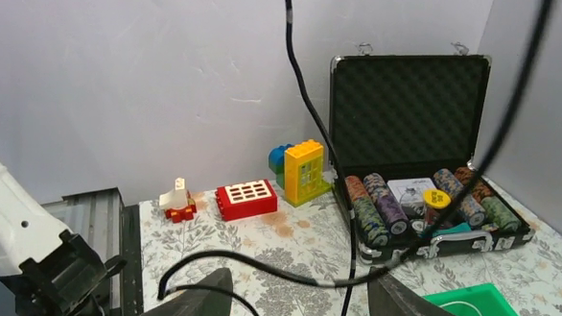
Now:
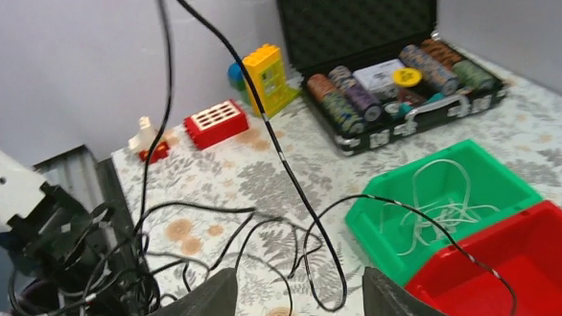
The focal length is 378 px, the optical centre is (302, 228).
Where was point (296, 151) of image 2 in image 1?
[318, 246]
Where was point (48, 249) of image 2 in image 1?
[56, 298]
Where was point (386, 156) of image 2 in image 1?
[404, 273]
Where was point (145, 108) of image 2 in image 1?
[183, 167]
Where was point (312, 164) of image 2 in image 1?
[329, 264]
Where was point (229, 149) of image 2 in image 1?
[253, 227]
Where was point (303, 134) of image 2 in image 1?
[327, 230]
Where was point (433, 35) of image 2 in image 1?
[469, 163]
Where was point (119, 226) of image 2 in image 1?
[127, 279]
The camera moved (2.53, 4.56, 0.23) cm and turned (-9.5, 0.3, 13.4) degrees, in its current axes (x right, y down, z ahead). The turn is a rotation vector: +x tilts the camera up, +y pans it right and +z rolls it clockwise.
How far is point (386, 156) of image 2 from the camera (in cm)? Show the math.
Same point in image 1: (404, 273)
Lens distortion: small
With the camera's turn undone = (404, 273) rotated by (9.5, -0.3, -13.4) degrees = (402, 186)
Disparity in y = 186 - 156 = 30 px
Pixels from centre = 186 - 228 = -42 px
Depth = (focal length × move down - pixels from centre × move ahead) / disparity = (378 × 4.56 - (-42) × 0.23) / 30 = (1723.68 - (-9.66)) / 30 = 1733.34 / 30 = 57.8 cm
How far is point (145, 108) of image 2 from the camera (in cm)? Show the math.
Same point in image 1: (183, 167)
Lens distortion: small
With the camera's turn undone = (183, 167) rotated by (9.5, -0.3, -13.4) degrees = (158, 132)
Disparity in y = 132 - 108 = 24 px
Pixels from centre = 132 - 228 = -96 px
Depth = (focal length × move down - pixels from centre × move ahead) / disparity = (378 × 4.56 - (-96) × 0.23) / 24 = (1723.68 - (-22.08)) / 24 = 1745.76 / 24 = 72.7 cm
